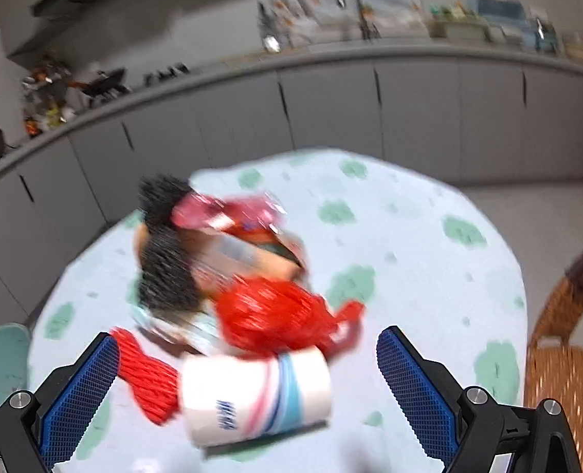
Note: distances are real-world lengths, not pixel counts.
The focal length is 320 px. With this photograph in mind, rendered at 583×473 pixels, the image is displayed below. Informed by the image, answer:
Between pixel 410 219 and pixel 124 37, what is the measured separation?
84.03 inches

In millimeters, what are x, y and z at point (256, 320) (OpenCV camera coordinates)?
(-19, 47, 171)

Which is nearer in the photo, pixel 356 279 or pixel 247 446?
pixel 247 446

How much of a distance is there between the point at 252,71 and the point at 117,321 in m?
1.251

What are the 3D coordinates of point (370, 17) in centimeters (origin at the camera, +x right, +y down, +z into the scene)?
(51.9, -129.0, 152.1)

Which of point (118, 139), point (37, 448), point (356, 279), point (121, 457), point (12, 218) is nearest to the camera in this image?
point (37, 448)

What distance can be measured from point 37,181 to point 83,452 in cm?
157.5

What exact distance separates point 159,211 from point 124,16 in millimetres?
2115

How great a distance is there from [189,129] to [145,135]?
9.81 inches

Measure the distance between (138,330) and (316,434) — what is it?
207 millimetres

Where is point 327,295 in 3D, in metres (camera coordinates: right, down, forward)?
(0.034, 0.055, 0.295)

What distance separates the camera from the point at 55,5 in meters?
1.060

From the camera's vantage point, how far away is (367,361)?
0.224m

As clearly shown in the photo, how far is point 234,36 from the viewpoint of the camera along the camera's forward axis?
160.3 centimetres

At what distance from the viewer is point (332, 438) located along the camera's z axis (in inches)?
6.87

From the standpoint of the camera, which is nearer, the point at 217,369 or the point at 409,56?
the point at 217,369

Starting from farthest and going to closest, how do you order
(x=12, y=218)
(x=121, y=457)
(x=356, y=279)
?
1. (x=12, y=218)
2. (x=356, y=279)
3. (x=121, y=457)

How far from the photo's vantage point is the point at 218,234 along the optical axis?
0.266m

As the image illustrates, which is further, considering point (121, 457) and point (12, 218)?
point (12, 218)

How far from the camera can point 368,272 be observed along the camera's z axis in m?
0.310

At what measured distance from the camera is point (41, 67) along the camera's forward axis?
4.807 feet

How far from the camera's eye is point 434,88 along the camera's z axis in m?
1.225

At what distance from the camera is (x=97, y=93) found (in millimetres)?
1450
